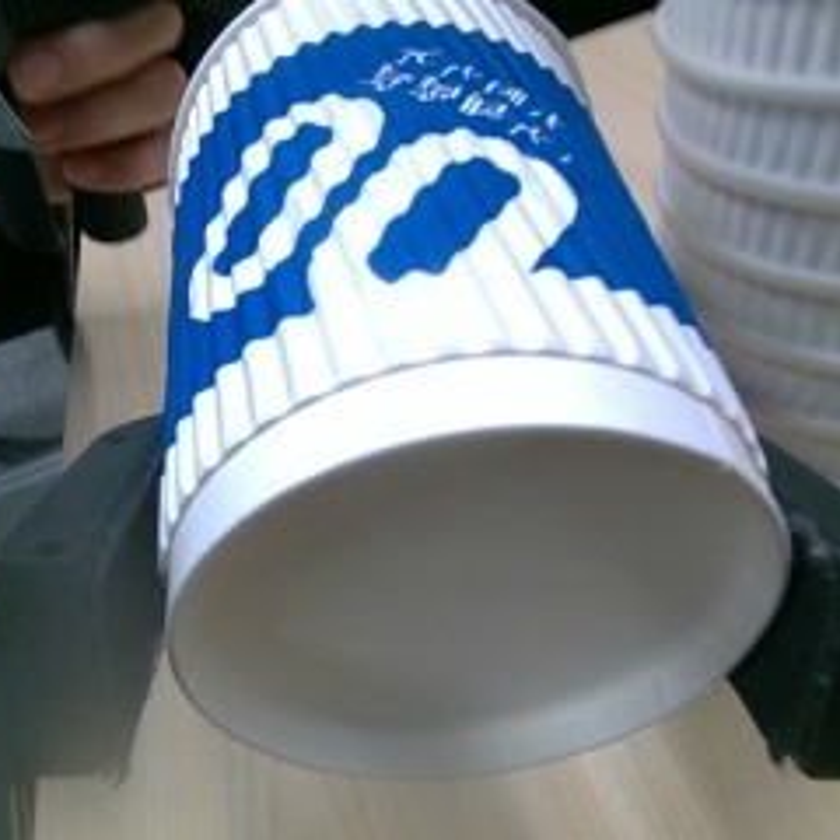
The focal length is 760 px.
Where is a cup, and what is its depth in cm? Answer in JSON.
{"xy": [477, 547], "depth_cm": 6.6}
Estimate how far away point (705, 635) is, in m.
0.076
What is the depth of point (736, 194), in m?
0.120
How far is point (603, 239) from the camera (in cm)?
6.8
